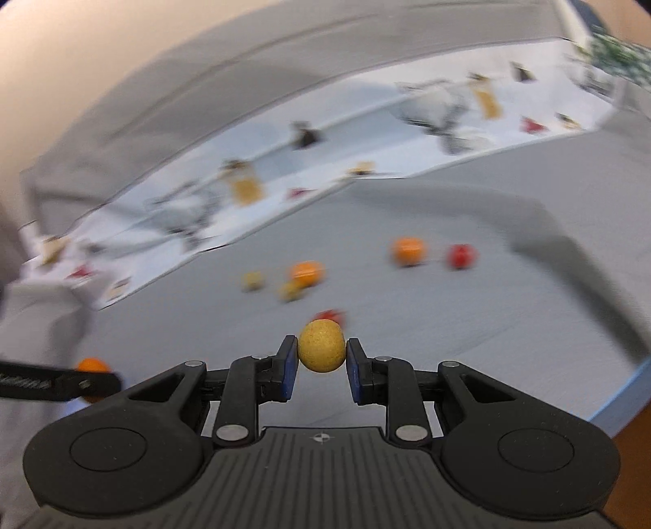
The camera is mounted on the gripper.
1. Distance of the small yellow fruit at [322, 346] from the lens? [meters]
0.130m
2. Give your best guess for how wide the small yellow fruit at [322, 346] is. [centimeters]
2.1cm
